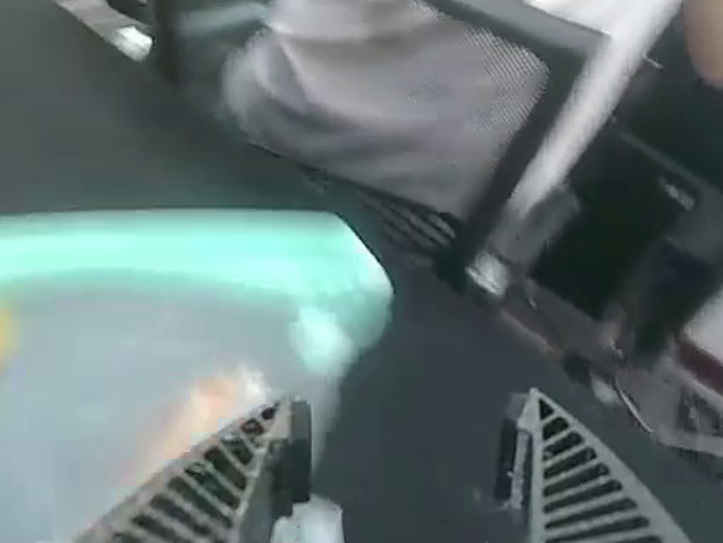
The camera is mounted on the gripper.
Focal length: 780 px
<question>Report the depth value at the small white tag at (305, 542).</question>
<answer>36.2 cm</answer>
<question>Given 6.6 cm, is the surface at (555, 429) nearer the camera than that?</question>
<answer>no</answer>
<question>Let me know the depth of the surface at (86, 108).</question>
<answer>56.3 cm</answer>
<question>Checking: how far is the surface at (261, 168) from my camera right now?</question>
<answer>57.8 cm</answer>
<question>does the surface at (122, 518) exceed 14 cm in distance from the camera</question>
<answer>no</answer>
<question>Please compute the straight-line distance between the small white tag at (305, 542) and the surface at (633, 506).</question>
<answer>29.1 cm</answer>
